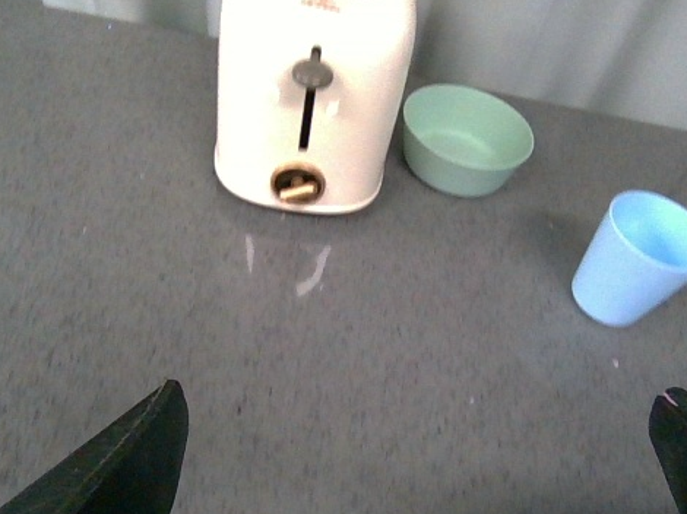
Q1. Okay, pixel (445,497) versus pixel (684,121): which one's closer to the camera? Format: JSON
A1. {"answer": "pixel (445,497)"}

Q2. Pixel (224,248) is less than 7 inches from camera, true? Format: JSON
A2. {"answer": false}

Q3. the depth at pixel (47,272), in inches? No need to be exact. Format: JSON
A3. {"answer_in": 15}

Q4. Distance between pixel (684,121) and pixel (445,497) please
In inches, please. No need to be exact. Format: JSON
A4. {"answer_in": 22}

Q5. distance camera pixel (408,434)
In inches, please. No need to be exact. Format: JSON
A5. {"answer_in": 14}

